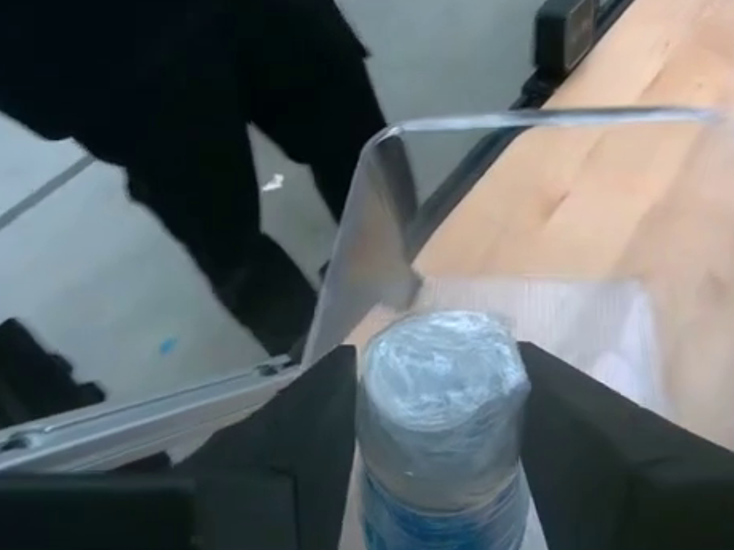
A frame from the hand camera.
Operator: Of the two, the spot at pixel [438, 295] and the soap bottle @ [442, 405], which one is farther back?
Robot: the spot at pixel [438, 295]
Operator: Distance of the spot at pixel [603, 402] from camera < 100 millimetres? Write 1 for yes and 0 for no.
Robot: 1
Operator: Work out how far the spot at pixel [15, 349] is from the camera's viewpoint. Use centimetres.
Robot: approx. 34.5 centimetres
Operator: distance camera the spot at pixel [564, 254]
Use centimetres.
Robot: approx. 29.8 centimetres
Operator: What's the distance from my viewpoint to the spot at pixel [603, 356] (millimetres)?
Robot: approx. 255 millimetres
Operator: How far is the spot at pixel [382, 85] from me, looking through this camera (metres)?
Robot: approx. 1.931 metres
